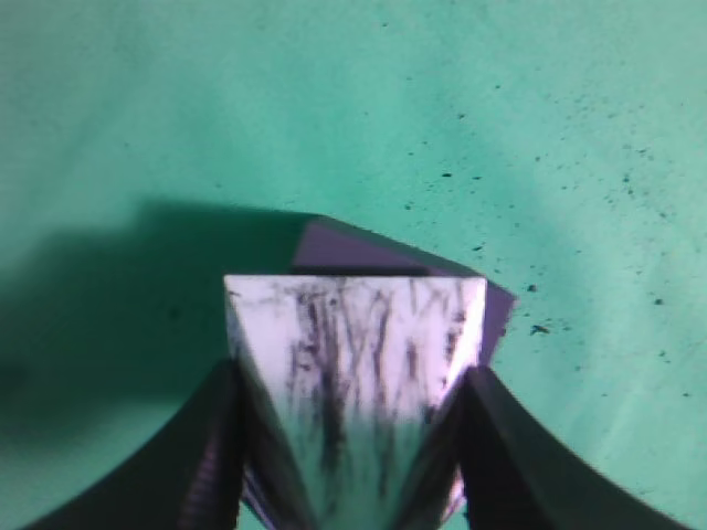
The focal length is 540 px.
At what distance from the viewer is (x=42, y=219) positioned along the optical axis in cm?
20.4

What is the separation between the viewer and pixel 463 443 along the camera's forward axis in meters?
0.109

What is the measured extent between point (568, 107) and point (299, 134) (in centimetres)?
9.9

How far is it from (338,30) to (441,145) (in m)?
0.056

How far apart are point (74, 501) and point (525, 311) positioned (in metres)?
0.169

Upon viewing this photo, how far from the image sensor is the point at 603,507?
0.069 metres

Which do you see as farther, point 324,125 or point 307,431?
point 324,125

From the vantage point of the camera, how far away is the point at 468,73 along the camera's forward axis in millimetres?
200

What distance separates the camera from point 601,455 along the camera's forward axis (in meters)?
0.208

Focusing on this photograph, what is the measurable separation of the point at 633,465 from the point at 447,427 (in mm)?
139

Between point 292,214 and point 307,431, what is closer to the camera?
point 307,431

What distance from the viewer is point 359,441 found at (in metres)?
0.110

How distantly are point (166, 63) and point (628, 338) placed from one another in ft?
0.656

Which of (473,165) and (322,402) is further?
(473,165)

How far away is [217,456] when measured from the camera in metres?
0.089

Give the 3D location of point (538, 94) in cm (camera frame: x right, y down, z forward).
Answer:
(6.7, -5.5, 20.0)

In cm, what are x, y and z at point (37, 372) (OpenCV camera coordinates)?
(-12.1, 4.8, 20.7)

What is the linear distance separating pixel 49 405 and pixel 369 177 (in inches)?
5.89

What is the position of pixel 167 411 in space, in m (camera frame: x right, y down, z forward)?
(-0.071, 0.063, 0.206)

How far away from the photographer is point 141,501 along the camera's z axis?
0.221 ft

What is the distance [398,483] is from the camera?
0.109m
